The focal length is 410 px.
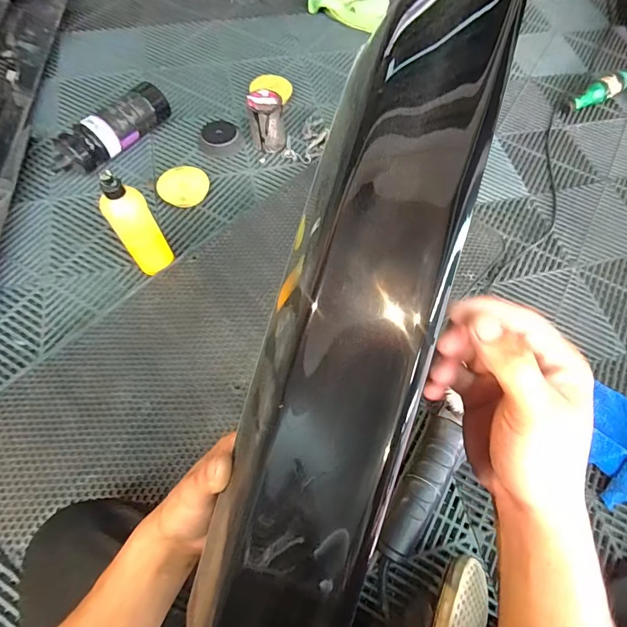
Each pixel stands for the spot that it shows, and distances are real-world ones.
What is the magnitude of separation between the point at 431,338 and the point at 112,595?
12.65 inches

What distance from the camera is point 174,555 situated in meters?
0.333

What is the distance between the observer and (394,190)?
212mm

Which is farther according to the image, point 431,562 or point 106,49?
point 106,49

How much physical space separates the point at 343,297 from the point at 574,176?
94.7 centimetres

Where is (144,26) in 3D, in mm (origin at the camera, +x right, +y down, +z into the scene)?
(-444, -783, 1216)

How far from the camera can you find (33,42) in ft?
3.704

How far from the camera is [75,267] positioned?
0.833 metres

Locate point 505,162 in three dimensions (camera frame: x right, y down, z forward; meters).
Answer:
(0.456, -0.350, 0.922)

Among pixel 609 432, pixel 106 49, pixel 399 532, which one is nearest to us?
pixel 399 532

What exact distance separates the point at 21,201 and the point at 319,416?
0.920m

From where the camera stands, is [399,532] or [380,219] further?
[399,532]

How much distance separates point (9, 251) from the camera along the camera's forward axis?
0.831 meters

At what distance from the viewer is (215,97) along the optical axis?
104.8 centimetres

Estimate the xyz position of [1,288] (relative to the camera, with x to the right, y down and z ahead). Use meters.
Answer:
(-0.537, -0.043, 0.806)

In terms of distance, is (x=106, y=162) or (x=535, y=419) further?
(x=106, y=162)

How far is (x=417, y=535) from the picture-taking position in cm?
53.9

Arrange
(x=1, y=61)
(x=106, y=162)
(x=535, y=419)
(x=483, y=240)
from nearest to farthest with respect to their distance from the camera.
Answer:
1. (x=535, y=419)
2. (x=483, y=240)
3. (x=106, y=162)
4. (x=1, y=61)

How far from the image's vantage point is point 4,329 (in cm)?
77.7

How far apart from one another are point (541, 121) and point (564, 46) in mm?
358

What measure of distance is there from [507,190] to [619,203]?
253 mm

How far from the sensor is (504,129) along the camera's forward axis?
975mm

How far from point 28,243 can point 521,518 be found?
921 millimetres
